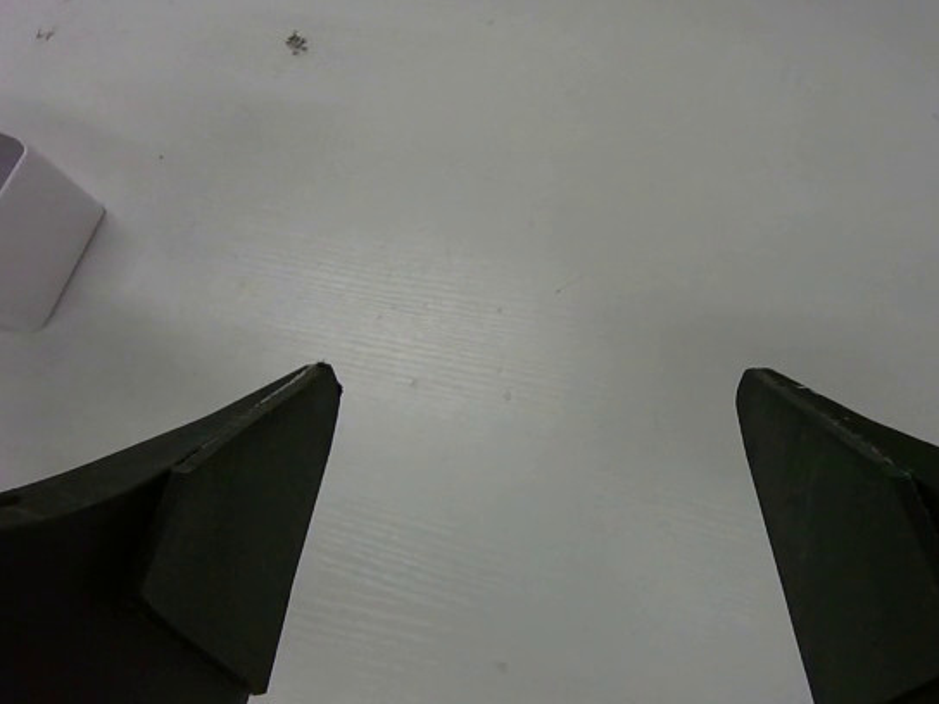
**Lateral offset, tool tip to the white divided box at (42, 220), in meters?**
left: 0.285 meters

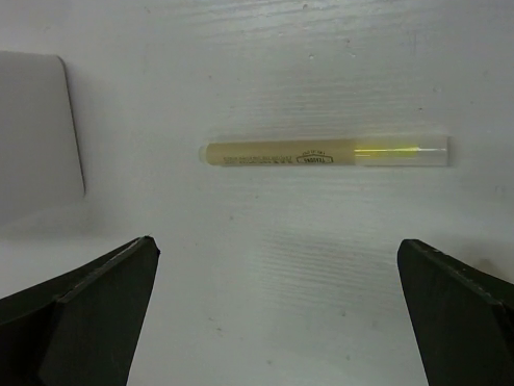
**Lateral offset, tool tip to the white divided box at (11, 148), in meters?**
left: 0.140 meters

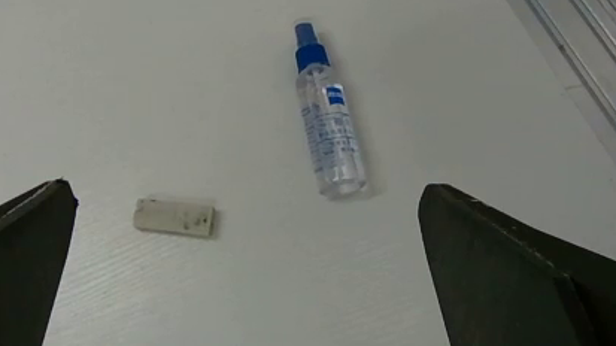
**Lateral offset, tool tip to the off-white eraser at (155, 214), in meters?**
left: 0.059 meters

